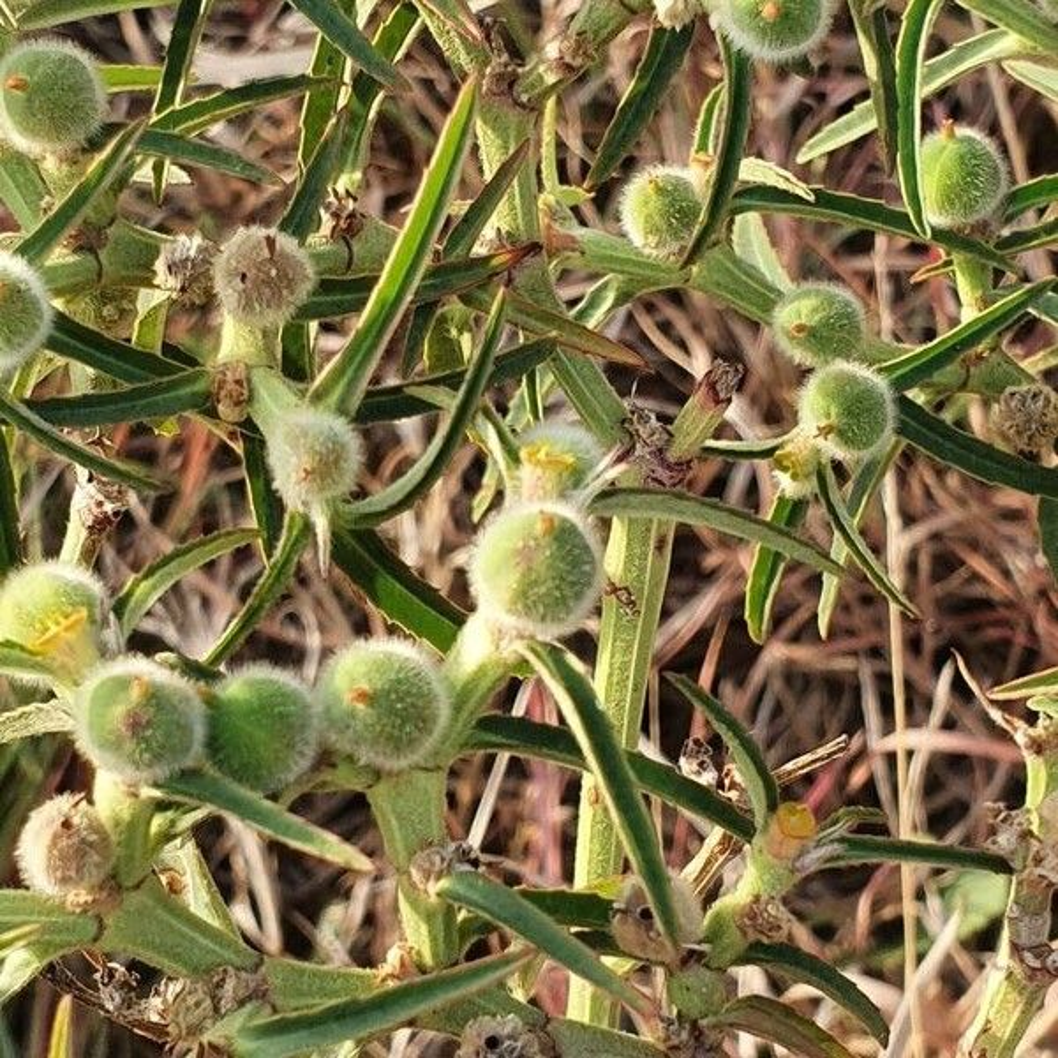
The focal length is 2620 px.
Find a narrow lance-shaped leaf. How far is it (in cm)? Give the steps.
Position in the image: (401, 265)
Endpoints: (337, 406), (475, 81)
Size in the image = sqrt((475 - 337)**2 + (406 - 81)**2) = 353 px
True size ~ 2.3 cm
Depth = focal length * true size / size in the image = 2620 * 2.3 / 353 = 17.1 cm
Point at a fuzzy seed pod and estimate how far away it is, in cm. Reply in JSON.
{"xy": [383, 702], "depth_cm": 15.8}
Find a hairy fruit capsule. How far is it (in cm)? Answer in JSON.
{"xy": [536, 570], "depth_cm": 15.6}
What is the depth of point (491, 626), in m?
0.16
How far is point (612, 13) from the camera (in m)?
0.20
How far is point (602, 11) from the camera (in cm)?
19.8
